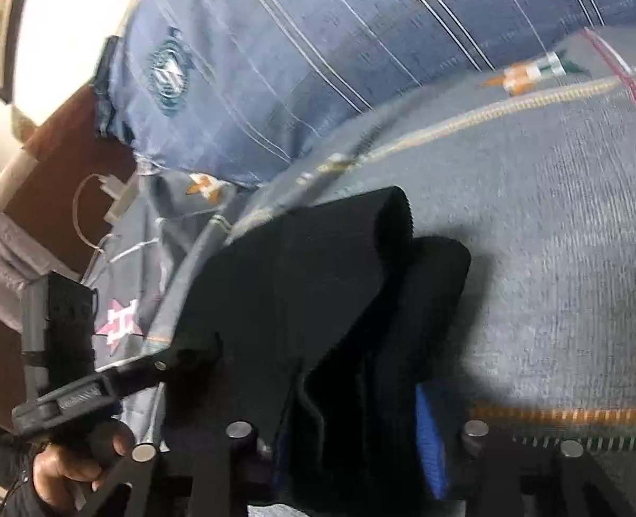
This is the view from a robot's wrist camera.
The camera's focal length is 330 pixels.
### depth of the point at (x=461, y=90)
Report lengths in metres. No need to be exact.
0.25

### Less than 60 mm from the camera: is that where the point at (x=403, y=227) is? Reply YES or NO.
NO

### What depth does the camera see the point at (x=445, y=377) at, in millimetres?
119

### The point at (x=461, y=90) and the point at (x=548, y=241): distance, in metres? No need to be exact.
0.20

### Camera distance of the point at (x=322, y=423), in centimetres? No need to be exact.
9

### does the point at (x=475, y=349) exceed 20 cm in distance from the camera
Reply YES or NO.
NO

